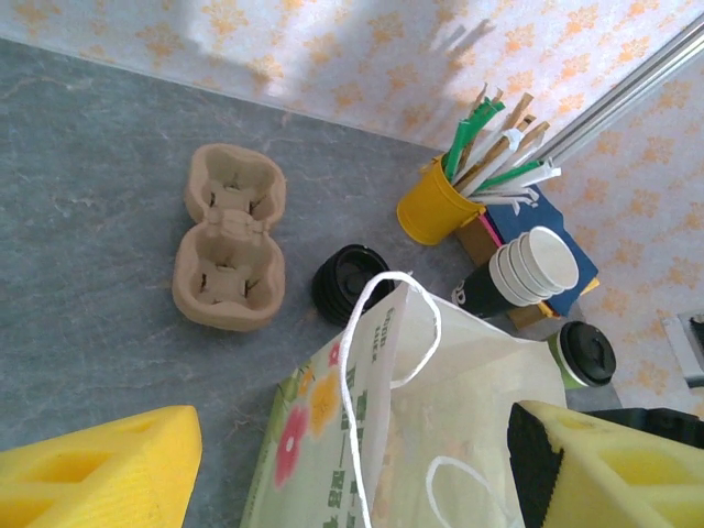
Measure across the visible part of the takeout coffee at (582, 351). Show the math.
Actual size ≈ 8.5 cm
Endpoints: (570, 322), (596, 386)
Apparent size = √((596 - 570)² + (386 - 322)²) = 69 px
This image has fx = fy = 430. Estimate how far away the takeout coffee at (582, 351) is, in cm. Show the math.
Distance = focal length × actual size / apparent size = 430 × 8.5 / 69 = 53.0 cm
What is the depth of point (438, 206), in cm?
62.0
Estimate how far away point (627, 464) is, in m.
0.070
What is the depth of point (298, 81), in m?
0.672
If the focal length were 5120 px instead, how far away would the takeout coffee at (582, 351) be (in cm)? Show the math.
Distance = focal length × actual size / apparent size = 5120 × 8.5 / 69 = 630.7 cm
